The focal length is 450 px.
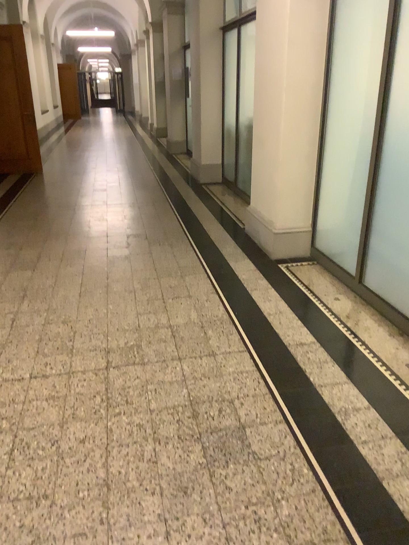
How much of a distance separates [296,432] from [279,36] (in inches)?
113

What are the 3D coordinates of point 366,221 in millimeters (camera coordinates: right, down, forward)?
(1120, -344, 3154)

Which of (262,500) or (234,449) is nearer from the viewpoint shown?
(262,500)

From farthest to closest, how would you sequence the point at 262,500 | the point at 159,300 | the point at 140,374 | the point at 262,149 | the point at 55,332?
the point at 262,149 → the point at 159,300 → the point at 55,332 → the point at 140,374 → the point at 262,500

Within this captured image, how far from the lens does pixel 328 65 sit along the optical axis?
141 inches

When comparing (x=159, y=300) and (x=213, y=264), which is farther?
(x=213, y=264)

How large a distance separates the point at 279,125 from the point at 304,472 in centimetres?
273

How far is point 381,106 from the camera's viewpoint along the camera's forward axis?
2881 mm

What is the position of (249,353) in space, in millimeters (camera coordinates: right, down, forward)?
(256, 481, 2641)

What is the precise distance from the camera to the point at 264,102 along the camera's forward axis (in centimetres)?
368

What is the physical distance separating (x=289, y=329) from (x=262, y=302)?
416 mm

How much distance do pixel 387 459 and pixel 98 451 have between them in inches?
47.9

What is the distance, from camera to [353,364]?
8.30ft

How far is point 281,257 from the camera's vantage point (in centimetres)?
402

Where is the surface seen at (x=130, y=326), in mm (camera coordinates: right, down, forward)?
(-491, 357, 2953)

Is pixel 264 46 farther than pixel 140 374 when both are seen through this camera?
Yes

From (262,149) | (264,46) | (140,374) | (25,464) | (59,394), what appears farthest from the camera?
(262,149)

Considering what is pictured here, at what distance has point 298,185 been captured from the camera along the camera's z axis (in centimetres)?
388

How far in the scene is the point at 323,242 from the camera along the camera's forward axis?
12.7 feet

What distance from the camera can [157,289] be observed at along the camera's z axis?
346cm

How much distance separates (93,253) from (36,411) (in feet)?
7.23

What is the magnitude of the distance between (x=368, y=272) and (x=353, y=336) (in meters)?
0.64

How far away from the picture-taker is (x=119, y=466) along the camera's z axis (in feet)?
6.12
